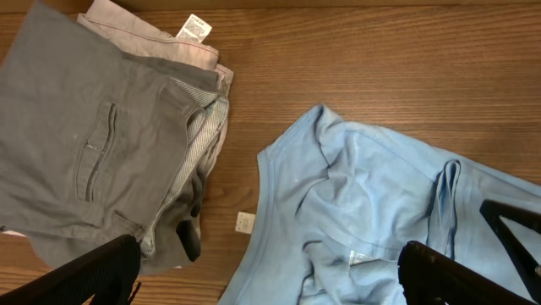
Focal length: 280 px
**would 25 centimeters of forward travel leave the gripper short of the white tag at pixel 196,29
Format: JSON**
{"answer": true}

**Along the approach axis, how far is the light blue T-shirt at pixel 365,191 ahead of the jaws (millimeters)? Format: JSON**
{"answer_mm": 225}

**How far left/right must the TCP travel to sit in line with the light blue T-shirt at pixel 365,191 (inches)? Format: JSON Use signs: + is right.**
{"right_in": 4.8}

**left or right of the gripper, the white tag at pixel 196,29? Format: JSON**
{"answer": "left"}

